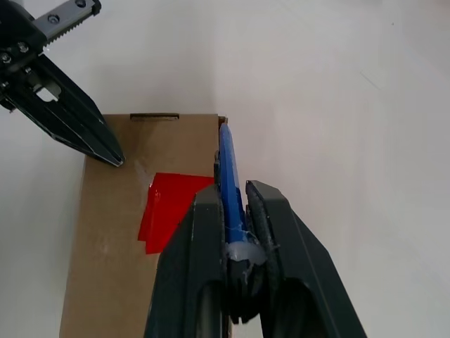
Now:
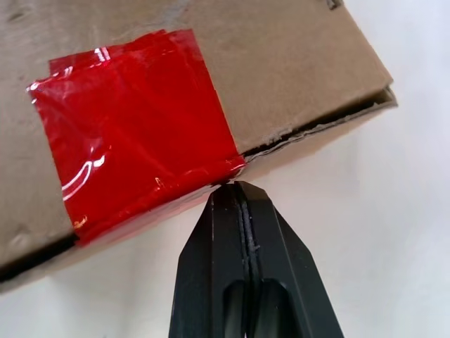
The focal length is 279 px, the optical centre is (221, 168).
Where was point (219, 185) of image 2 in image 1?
moved
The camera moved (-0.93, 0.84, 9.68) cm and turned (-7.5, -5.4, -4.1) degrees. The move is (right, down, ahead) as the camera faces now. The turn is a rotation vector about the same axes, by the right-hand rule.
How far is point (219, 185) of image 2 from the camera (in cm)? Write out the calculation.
Match in image 1: it moved, so can't triangulate
Depth by eye ≈ 7.7 cm
